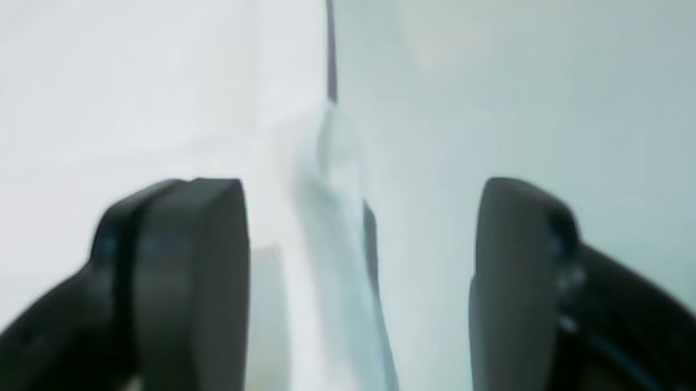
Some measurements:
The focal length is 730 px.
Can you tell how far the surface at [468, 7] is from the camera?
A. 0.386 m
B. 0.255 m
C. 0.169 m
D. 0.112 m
C
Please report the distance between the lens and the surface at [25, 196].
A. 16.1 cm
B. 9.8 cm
A
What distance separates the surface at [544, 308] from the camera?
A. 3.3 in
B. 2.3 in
A
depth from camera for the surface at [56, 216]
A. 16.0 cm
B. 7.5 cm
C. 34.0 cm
A
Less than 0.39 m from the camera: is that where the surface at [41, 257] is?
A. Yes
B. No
A
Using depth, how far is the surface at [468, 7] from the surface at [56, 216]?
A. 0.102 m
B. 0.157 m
A
